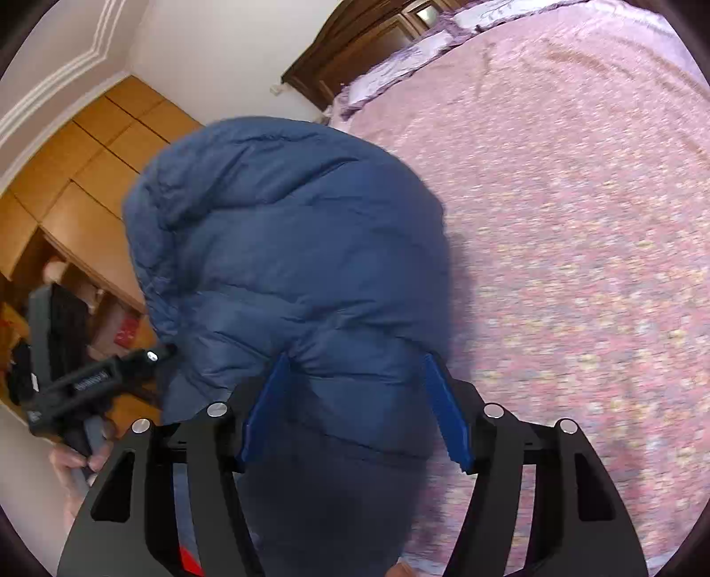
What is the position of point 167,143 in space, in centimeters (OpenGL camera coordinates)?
(-151.4, 120.3, -161.1)

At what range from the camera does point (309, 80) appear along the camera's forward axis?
1.463m

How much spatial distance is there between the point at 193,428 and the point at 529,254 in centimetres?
22.2

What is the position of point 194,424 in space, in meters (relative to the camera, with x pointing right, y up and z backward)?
(-0.046, -0.038, -0.063)

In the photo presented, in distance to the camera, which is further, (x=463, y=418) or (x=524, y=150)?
(x=524, y=150)

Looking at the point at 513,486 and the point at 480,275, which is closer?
the point at 513,486

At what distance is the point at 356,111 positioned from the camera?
1.107 meters

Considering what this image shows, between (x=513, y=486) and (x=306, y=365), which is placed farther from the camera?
(x=306, y=365)

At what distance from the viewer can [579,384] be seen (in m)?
0.110

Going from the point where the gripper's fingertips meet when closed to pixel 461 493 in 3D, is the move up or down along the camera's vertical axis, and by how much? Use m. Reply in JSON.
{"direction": "down", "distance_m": 0.083}

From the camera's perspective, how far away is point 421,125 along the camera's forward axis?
1.669ft

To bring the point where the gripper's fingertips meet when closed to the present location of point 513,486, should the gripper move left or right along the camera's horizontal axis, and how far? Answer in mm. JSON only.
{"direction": "right", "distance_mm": 35}

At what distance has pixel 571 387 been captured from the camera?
113 mm

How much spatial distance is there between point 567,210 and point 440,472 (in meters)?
0.217

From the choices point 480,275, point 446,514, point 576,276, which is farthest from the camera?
point 480,275

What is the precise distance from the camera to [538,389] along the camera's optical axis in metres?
0.128

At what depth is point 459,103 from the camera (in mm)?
438

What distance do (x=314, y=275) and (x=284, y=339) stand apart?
0.035m

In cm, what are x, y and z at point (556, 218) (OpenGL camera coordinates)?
(16.3, 5.9, -17.1)

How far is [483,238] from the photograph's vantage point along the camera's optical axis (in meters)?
0.214

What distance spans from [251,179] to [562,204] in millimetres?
234

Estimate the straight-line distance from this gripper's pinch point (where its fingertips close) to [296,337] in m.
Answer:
0.032

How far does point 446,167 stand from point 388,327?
1.061ft

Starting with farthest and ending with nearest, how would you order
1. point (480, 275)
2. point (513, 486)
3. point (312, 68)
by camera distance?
point (312, 68) > point (480, 275) > point (513, 486)

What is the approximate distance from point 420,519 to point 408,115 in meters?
0.775

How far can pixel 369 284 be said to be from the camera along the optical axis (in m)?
0.134

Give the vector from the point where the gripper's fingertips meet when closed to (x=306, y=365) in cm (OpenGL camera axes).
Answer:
(-2.3, 0.2, 0.4)
